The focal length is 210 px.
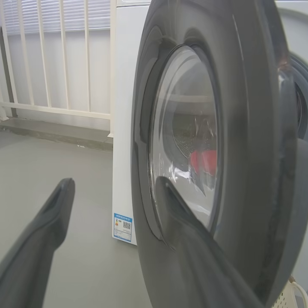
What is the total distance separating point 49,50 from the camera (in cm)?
143.4

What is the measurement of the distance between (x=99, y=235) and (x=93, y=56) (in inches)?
47.32

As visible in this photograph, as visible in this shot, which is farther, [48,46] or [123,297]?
[48,46]

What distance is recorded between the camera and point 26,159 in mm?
1310

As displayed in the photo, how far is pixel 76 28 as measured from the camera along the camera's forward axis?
1357 mm

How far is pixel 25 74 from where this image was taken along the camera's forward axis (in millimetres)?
1521

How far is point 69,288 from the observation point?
564mm

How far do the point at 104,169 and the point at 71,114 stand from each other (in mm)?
602

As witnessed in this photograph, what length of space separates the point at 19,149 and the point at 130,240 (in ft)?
4.053

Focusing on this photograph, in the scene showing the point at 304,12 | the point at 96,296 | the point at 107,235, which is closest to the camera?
the point at 304,12

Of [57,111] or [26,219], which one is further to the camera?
[57,111]

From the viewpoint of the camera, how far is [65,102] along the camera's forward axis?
157.4cm

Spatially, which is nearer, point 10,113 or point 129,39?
point 129,39

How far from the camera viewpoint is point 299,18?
42.7 centimetres

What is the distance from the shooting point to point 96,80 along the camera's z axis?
1478 mm

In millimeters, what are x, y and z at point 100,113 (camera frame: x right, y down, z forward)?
(-406, -305, 1554)

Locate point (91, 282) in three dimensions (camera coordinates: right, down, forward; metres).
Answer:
(-0.187, 0.396, 0.596)

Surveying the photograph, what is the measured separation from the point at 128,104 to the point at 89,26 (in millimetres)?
1130

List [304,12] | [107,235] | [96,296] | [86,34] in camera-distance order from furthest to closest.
[86,34] → [107,235] → [96,296] → [304,12]

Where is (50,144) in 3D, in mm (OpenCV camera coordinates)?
(-835, -79, 1579)

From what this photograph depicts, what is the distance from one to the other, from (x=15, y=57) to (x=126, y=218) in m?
1.594

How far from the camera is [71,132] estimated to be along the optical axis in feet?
5.260

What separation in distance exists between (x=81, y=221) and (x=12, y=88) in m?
1.403
